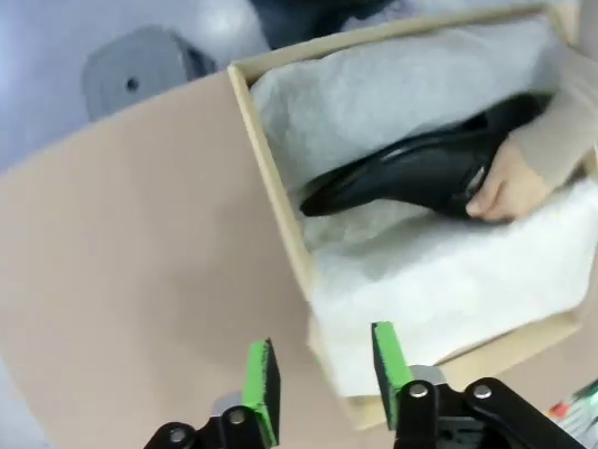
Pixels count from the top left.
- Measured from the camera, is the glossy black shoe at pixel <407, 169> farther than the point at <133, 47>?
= No
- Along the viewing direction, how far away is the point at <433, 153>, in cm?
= 34.7
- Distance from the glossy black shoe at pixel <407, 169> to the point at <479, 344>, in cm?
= 27.5
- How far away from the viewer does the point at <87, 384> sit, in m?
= 0.461
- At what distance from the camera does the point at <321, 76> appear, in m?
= 0.350
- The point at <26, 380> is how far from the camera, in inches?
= 18.0
